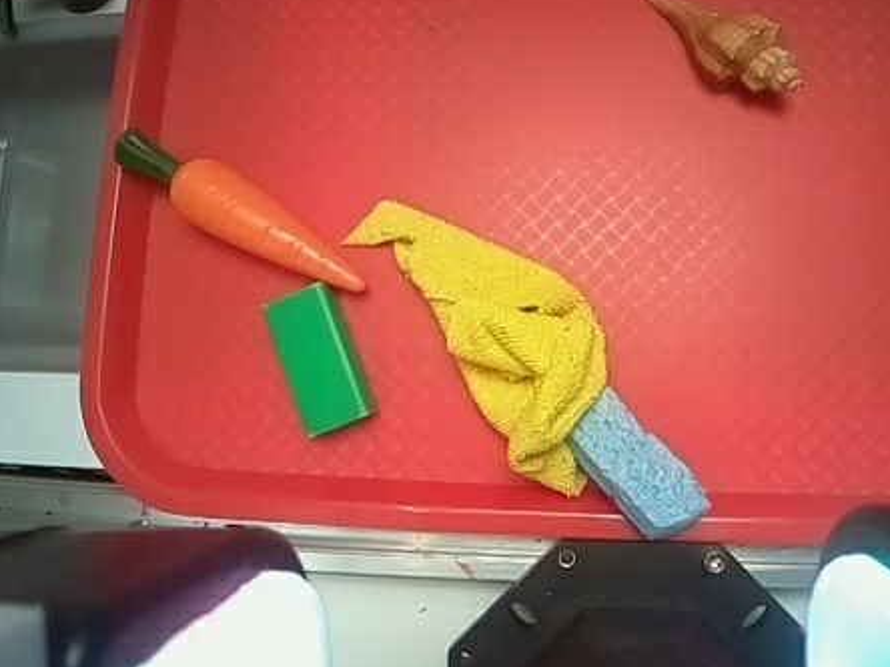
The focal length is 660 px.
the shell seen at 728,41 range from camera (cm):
27
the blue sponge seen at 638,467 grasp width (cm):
3
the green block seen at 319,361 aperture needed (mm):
31
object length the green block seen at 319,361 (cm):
6
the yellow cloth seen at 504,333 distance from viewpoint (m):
0.25
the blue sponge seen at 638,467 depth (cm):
25
